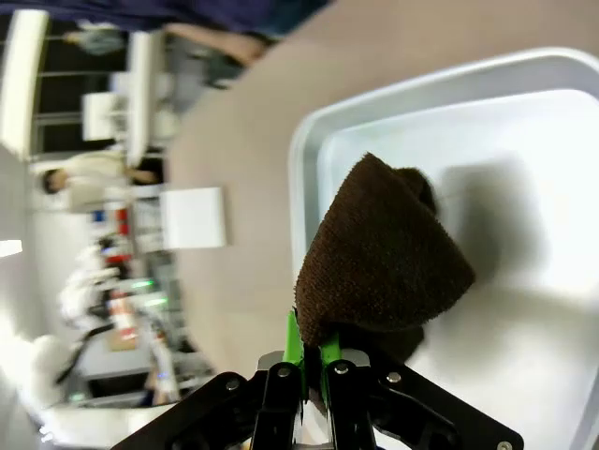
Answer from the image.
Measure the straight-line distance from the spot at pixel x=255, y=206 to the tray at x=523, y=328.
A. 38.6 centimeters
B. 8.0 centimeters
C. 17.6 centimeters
A
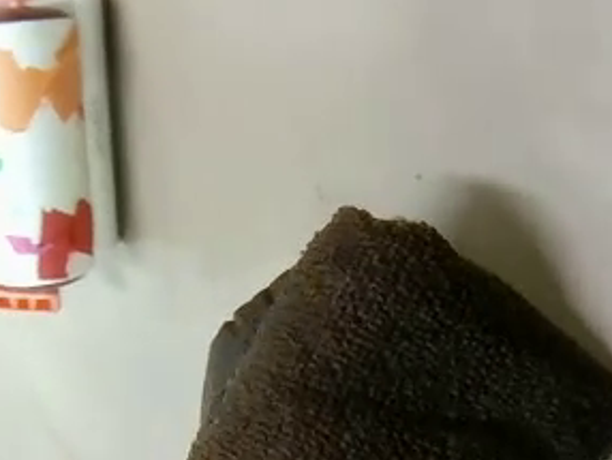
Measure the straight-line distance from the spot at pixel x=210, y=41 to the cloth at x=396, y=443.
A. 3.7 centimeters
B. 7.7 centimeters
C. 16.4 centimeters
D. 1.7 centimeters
C
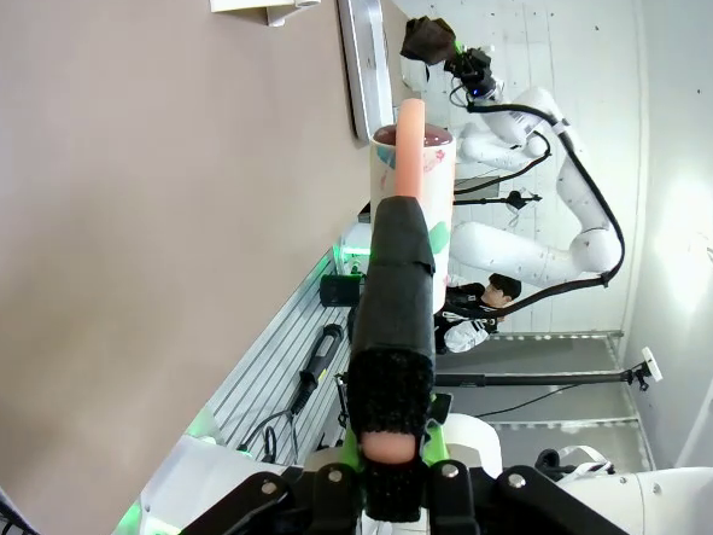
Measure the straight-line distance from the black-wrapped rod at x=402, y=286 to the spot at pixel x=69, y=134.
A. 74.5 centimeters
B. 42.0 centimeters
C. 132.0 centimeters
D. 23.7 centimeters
D
